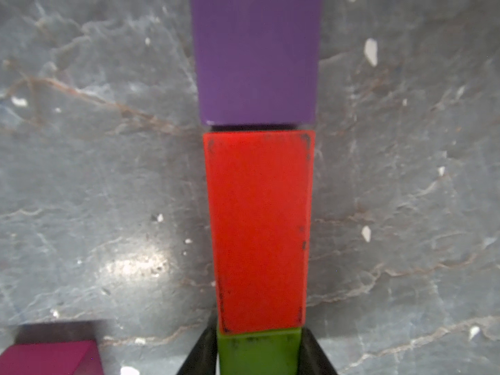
Can you tell me the distance from the gripper's fingers to the small green block located at x=257, y=363? -> 14 mm.
whats the distance gripper tips -> the red block located at x=259, y=231 -> 52 mm.
